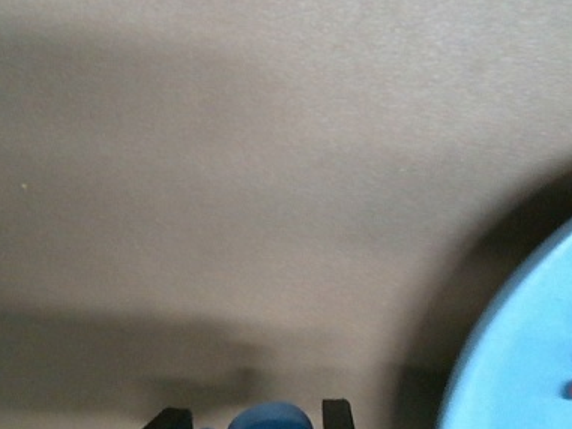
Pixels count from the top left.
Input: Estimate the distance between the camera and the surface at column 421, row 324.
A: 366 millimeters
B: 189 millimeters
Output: B: 189 millimeters
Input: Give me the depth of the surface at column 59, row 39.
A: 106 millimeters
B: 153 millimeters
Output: B: 153 millimeters
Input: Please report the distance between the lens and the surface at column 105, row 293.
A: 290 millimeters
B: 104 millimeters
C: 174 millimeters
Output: C: 174 millimeters
